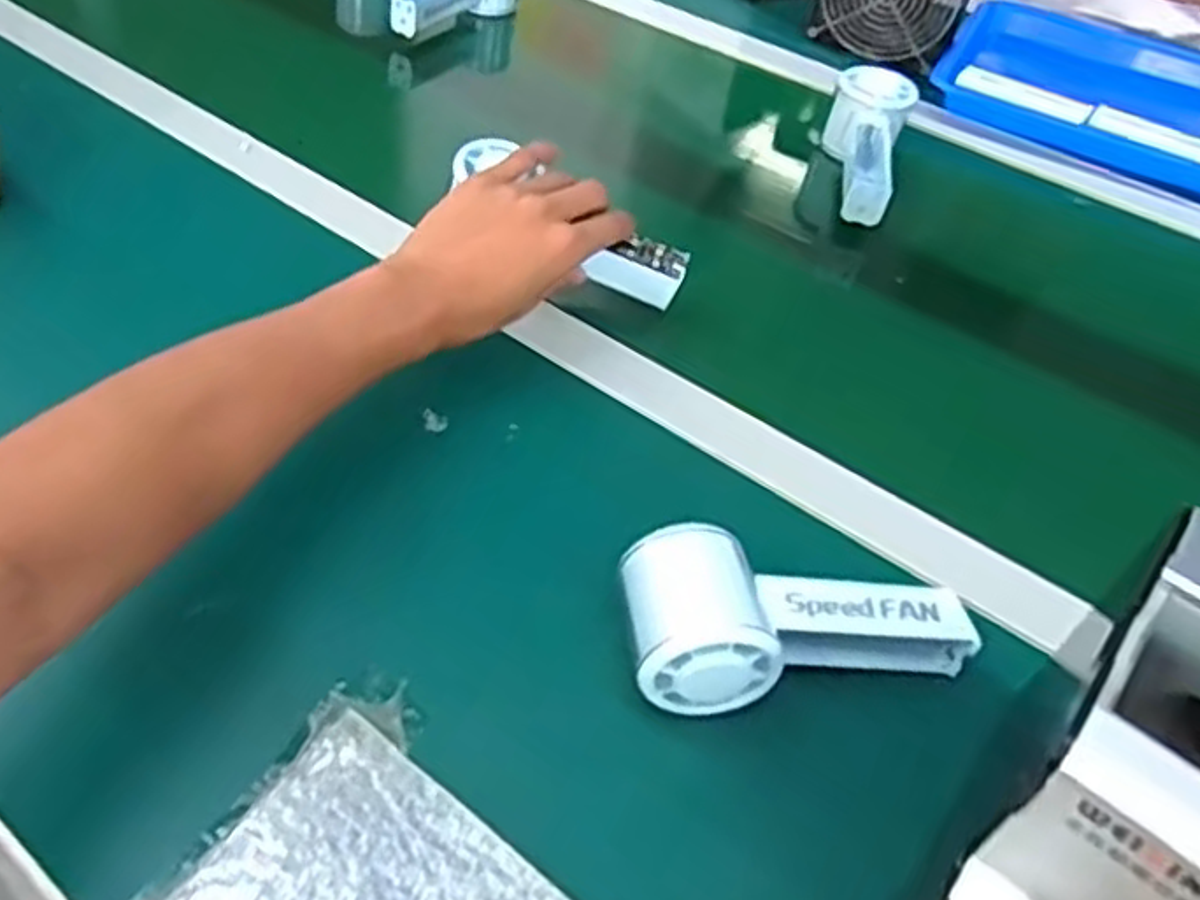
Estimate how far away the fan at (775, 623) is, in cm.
43.3
